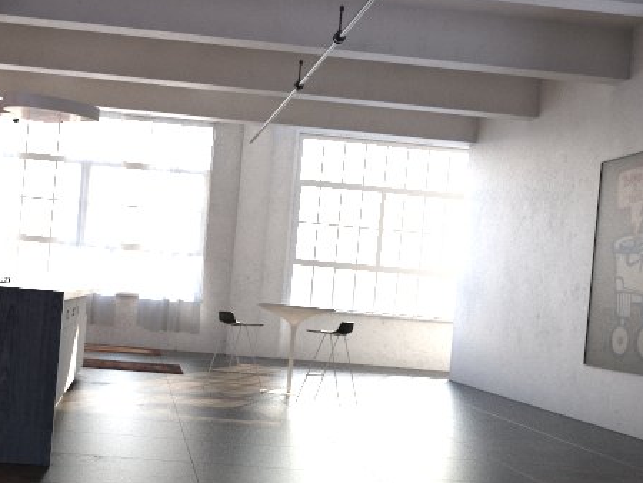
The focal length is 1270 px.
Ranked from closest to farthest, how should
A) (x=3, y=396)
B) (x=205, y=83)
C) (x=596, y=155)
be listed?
(x=3, y=396), (x=596, y=155), (x=205, y=83)

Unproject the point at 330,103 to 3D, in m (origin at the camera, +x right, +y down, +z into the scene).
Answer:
(0.12, -1.96, 18.25)

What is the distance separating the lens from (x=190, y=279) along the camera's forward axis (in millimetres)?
20505

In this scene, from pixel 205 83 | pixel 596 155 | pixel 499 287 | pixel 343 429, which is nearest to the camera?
pixel 343 429

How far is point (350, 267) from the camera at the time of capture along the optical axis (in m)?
21.3

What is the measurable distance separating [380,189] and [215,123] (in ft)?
9.82

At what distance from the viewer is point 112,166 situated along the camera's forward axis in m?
20.5

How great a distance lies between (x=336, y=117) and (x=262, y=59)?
10.4ft

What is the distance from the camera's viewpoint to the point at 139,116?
20687 mm

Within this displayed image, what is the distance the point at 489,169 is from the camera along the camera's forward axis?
17697mm

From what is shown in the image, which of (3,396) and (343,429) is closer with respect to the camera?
(3,396)

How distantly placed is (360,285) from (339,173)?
6.24 ft

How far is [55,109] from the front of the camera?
12.3 meters

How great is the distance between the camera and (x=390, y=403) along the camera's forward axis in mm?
13254

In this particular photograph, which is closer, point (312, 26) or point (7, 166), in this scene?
point (312, 26)

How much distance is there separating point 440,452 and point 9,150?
42.5ft

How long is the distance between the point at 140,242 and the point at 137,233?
15 centimetres

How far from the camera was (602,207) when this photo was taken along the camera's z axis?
43.4 feet

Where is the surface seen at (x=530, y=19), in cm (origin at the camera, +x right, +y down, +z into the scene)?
(206, -219, 1275)

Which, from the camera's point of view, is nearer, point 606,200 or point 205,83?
point 606,200

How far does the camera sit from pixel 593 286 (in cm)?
1323

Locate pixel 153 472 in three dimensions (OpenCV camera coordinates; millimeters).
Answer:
(-930, 1278, 6920)

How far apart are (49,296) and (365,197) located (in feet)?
48.4
